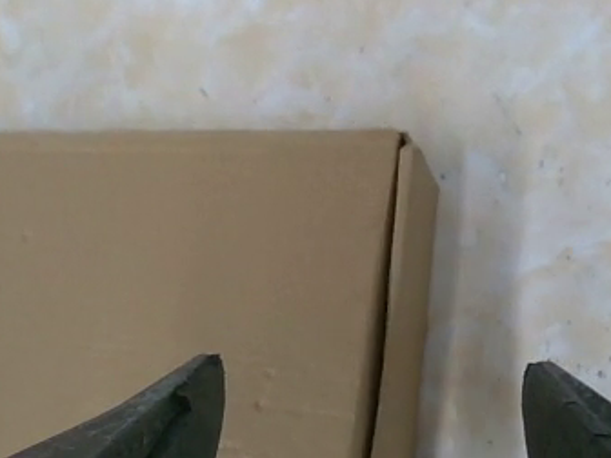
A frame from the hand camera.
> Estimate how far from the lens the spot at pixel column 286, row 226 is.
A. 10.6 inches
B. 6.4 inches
A
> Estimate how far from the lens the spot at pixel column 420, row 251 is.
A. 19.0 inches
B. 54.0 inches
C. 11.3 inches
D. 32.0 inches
C
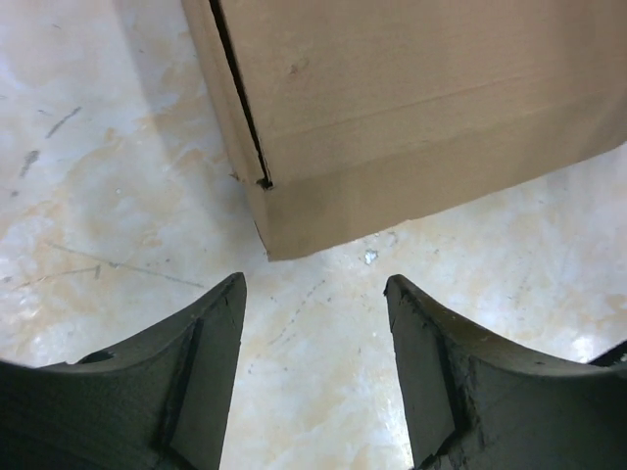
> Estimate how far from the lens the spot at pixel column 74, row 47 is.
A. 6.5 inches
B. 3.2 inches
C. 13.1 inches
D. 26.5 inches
A
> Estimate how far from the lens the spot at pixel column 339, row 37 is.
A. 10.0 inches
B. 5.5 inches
B
